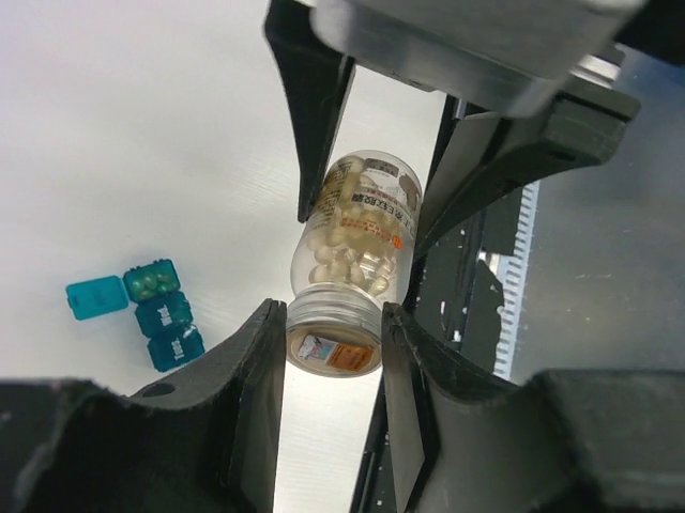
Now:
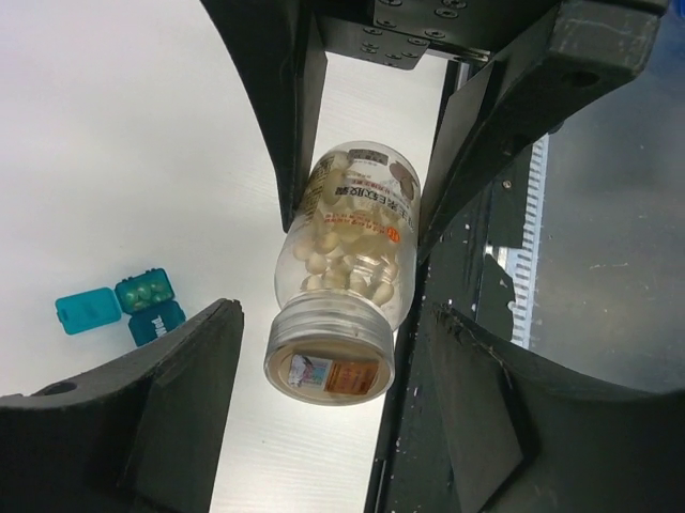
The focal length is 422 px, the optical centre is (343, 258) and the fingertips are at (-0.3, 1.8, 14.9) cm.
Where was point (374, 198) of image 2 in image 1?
[384, 207]
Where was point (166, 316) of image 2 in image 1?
[172, 306]
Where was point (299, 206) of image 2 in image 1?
[316, 204]
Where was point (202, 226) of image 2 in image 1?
[207, 218]
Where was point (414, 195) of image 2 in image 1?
[417, 205]
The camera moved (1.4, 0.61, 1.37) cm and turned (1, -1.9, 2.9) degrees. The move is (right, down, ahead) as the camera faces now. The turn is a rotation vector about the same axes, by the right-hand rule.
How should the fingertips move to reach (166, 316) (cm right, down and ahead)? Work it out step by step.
Same point in image 1: (172, 306)
Lens distortion: small
Corrected for the turn = (172, 306) rotated by (-1, 1.9, -2.9) degrees = (190, 321)
Disparity in x = 190 - 166 = 24 px
Pixels from centre = 190 - 343 = -153 px
Depth = (focal length · move right - pixels from centre · move ahead) / disparity = (422 · 1.4 - (-153) · 1.37) / 24 = (590.8 - (-209.61)) / 24 = 800.41 / 24 = 33.4 cm
Right of the camera = (x - centre x) · depth / focal length = (166 - 343) · 33.4 / 422 = -14.0 cm
Down from the camera = (y - centre y) · depth / focal length = (316 - 258) · 33.4 / 422 = 4.6 cm
Offset = (right, down, depth) - fingertips = (-14.0, 4.6, 33.4) - (-0.3, 1.8, 14.9) = (-13.7, 2.8, 18.5) cm
Would the fingertips close on that exact spot? no
